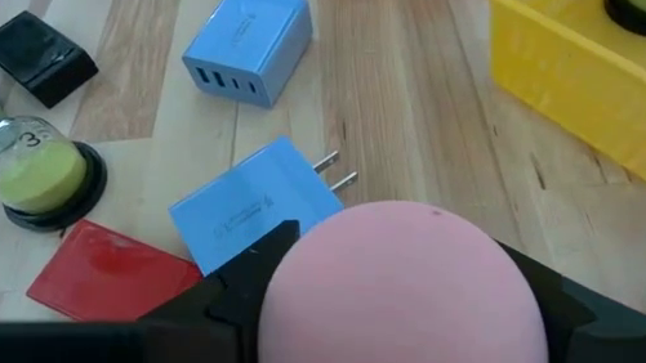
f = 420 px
farther from camera (the green-sand hourglass near 32,165 vs the spot at pixel 183,149)	spot at pixel 183,149
farther from camera (the pink-capped hourglass near 402,288 vs the flat red block near 112,270)	flat red block
farther from camera (the black block near 36,55 vs the spot at pixel 489,187)	black block near 36,55
farther from camera (the spot at pixel 0,14 vs the spot at pixel 428,301)	spot at pixel 0,14
farther from camera (the spot at pixel 74,125 vs the spot at pixel 468,242)	spot at pixel 74,125
depth at the spot at pixel 357,297 (centimeters)	6.4
Euclidean the pink-capped hourglass near 402,288–the black block near 36,55 (centimeters)	24.9
real distance the spot at pixel 183,149 to the green-sand hourglass near 32,165 (centimeters)	6.1
